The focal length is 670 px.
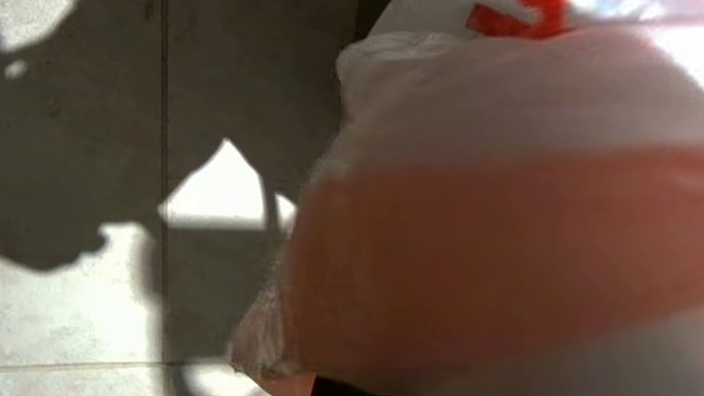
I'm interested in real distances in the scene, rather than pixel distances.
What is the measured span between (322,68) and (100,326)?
0.183 m

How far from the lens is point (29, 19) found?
32.6 cm

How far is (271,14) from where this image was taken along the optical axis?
338mm

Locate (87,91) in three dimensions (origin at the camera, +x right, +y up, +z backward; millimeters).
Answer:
(-128, 53, -338)

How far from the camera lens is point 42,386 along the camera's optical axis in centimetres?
38.3

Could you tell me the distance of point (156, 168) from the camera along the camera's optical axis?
353 millimetres

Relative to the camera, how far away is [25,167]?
0.346 m

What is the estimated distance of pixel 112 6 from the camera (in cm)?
32.8

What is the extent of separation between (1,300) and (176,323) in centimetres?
8.8

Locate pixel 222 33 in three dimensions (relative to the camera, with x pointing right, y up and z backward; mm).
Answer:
(-64, 82, -337)

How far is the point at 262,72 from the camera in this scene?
0.346 meters

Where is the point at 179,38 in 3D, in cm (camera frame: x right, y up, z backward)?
(-8.4, 7.9, -33.6)

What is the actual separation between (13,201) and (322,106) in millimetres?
161

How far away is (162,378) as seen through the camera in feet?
1.277

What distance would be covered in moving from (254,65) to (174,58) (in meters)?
0.039

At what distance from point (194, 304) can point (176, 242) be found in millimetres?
38

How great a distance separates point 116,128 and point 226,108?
0.179 feet

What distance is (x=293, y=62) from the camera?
347 millimetres
